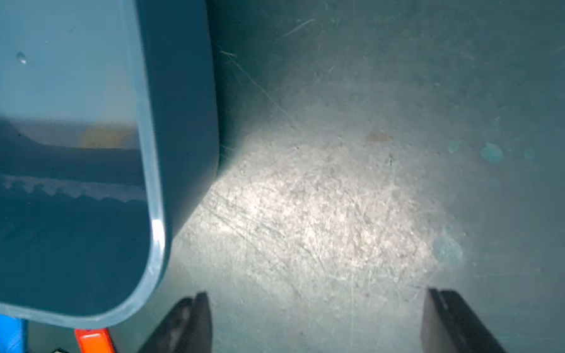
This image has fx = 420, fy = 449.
**Where along the depth axis is point (426, 149), counting from the camera? Roughly is fine. Reply in plain English.**
The distance between the lens and point (426, 149) is 17 cm.

**Calculate the distance from point (426, 149) to point (380, 21). Roughly is fine. Reply in plain English.**
The 3D distance between point (426, 149) and point (380, 21) comes to 5 cm.

**Would you say point (231, 247) or point (547, 278) is farther from the camera? Reply in plain English.**
Of point (231, 247) and point (547, 278), the one sitting further away is point (231, 247).

**Which object has the greater depth, point (36, 212) or point (380, 21)? Reply in plain English.**
Of the two, point (36, 212) and point (380, 21), the farther is point (36, 212).

**For this image, determine the depth of point (411, 329). Roughly is fine. Reply in plain English.**
Point (411, 329) has a depth from the camera of 21 cm.

**Depth reading at point (524, 275)? Roughly is fine. Reply in plain English.**
From the look of it, point (524, 275) is 18 cm from the camera.

